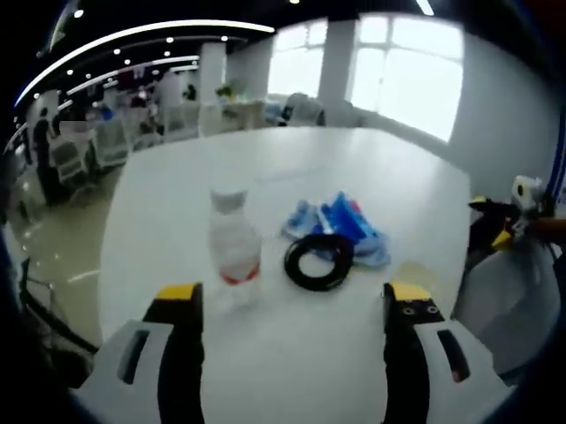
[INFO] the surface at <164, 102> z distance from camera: 141.2cm.
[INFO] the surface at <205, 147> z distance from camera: 45.6cm.
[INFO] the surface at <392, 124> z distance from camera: 123.9cm.
